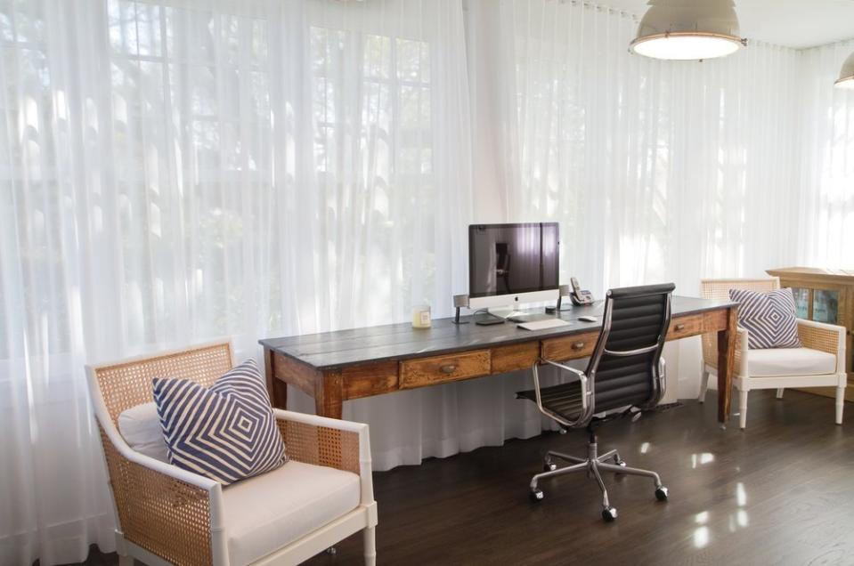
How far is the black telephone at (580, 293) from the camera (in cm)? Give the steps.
Edge pixels: (569, 278), (594, 302)
Real size across the line of sight ≈ 20.2 cm
Size in pixels = √((594 - 569)² + (302 - 278)²) = 35 px
Focal length ≈ 620 px
Distance = focal length · real size / size in pixels = 620 · 20.2 / 35 = 357.8 cm
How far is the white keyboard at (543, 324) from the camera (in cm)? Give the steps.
Edge pixels: (519, 328), (568, 321)
Real size across the line of sight ≈ 24.9 cm
Size in pixels = √((568 - 519)² + (328 - 321)²) = 49 px
Distance = focal length · real size / size in pixels = 620 · 24.9 / 49 = 315.1 cm
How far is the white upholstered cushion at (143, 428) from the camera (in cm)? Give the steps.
Edge pixels: (151, 401), (167, 463)
Real size across the line of sight ≈ 21.3 cm
Size in pixels = √((167 - 151)² + (463 - 401)²) = 64 px
Distance = focal length · real size / size in pixels = 620 · 21.3 / 64 = 206.3 cm
